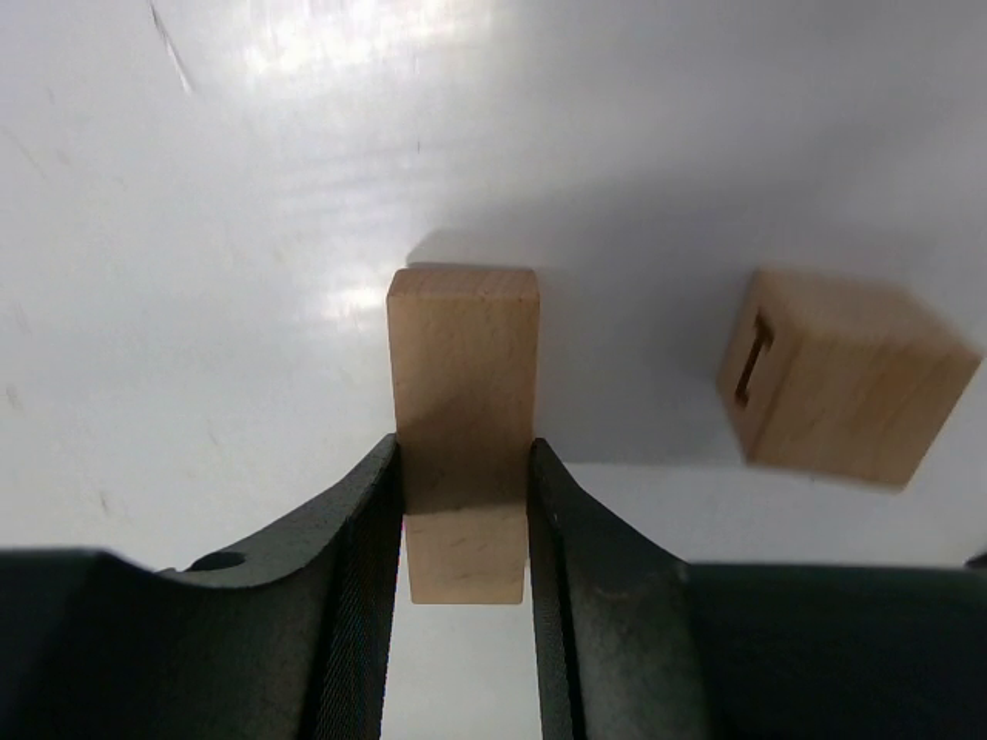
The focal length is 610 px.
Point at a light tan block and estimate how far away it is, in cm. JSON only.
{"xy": [460, 324], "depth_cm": 12.3}
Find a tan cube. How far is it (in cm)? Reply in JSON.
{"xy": [844, 376], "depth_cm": 10.1}
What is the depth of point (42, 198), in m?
0.135
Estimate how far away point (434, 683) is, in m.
0.208
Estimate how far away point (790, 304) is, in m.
0.108
